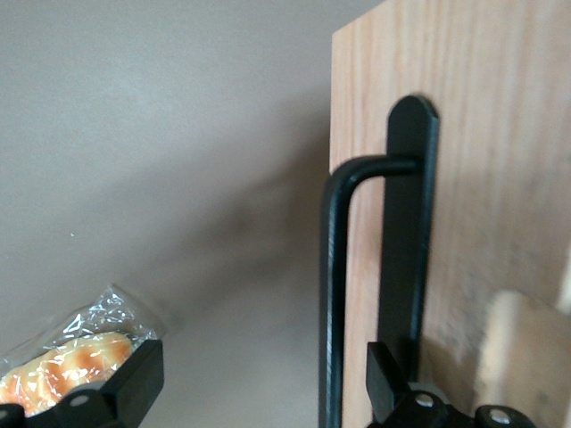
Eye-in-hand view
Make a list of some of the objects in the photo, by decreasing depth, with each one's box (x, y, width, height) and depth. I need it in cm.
- plastic-wrapped bread: [0, 333, 133, 83]; 31.6 cm
- wooden board with handle: [330, 0, 241, 428]; 10.4 cm

